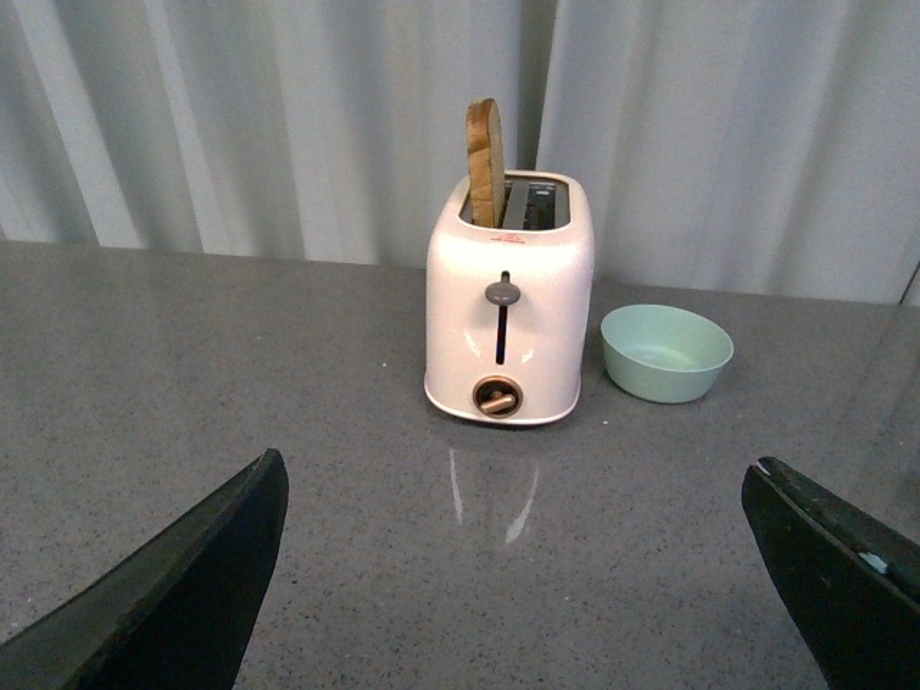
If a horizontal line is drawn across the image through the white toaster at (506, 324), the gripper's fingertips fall below it.
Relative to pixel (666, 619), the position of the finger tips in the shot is higher.
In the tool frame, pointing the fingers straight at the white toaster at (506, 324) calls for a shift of 0.03m right and 0.12m down.
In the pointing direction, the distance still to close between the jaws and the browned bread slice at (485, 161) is 0.38m.
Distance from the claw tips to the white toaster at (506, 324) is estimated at 0.32m.
